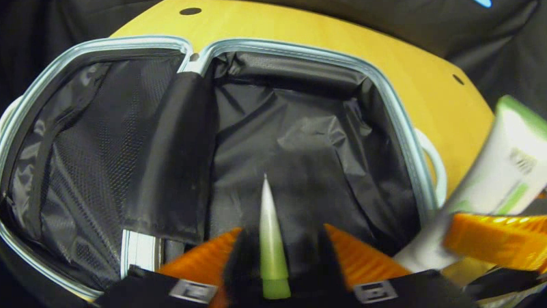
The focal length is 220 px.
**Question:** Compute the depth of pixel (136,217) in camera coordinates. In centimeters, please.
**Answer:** 11.2 centimeters or so.

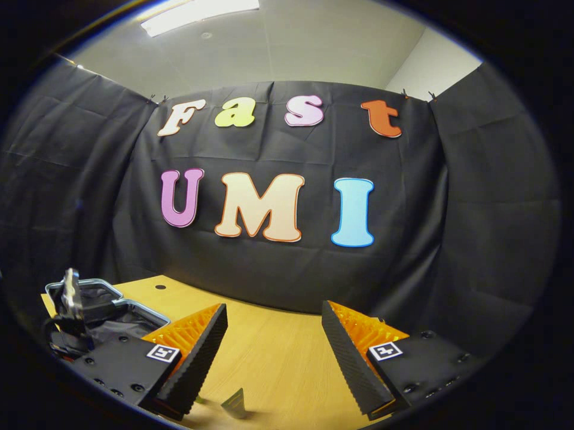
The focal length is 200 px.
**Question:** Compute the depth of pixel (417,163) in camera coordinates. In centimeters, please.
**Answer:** 69.1 centimeters or so.

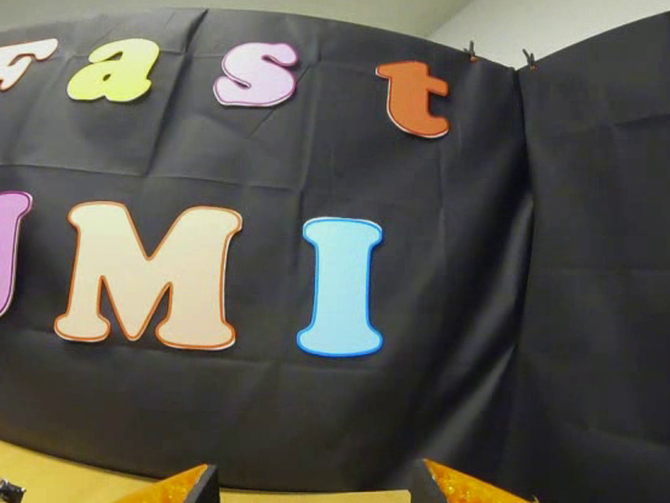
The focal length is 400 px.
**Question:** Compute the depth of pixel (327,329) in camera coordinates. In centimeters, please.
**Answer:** 72.6 centimeters or so.

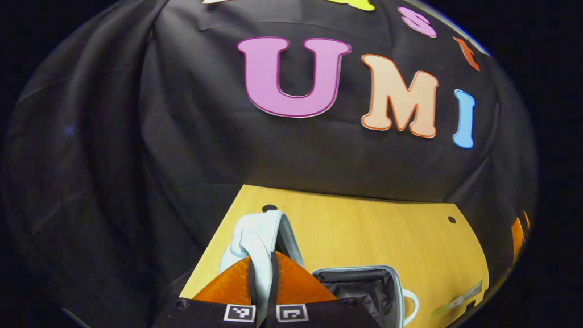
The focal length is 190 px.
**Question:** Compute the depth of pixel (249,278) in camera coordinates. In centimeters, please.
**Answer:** 8.3 centimeters or so.

